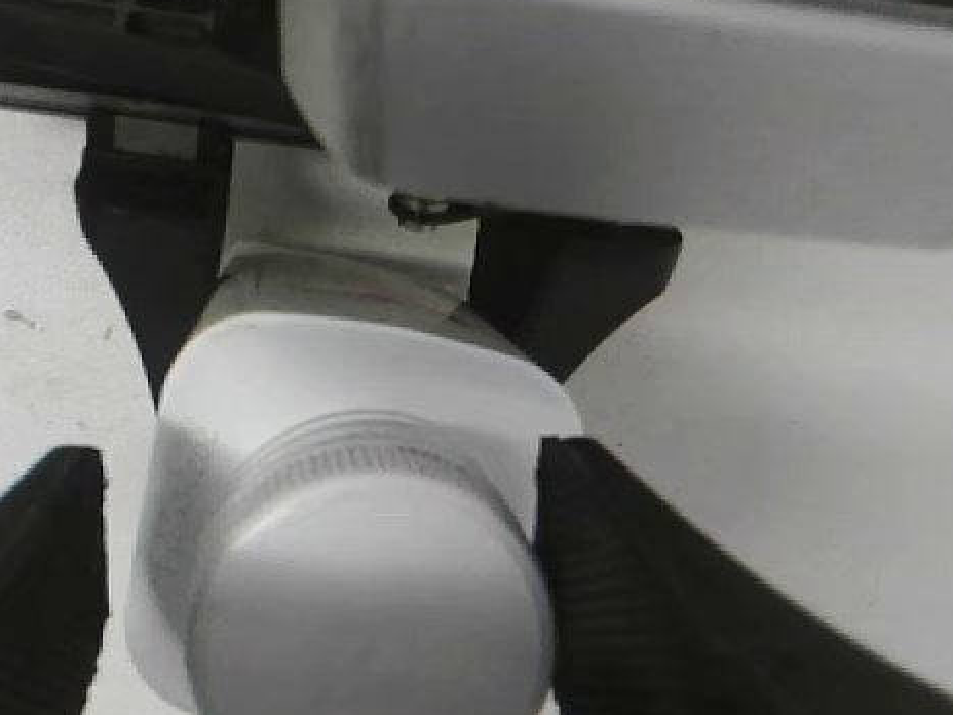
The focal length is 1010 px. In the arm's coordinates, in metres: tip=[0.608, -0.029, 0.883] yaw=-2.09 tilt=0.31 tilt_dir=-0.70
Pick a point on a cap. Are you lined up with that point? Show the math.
Cap: pixel (368, 644)
Going straight down, the gripper lands at: (322, 520)
Error right in the picture ≈ 0.002 m
Error up in the picture ≈ -0.004 m
Picture right, in the arm's axes = (cos(yaw), sin(yaw)) = (cos(-2.09), sin(-2.09)) = (-0.496, -0.868)
Picture up, in the arm's axes = (-sin(yaw), cos(yaw)) = (0.868, -0.496)
Move = error right × picture right + error up × picture up = 0.002 × (-0.496, -0.868) + (-0.004) × (0.868, -0.496) = (-0.004, 0.000) m
New position = tip + move = (0.608, -0.029) + (-0.004, 0.000) = (0.604, -0.029) m
Distance to move = √((-0.004)² + 0.000²) = 0.004 m
Lined up (within 0.02 m)? 0.004 < 0.02, so yes
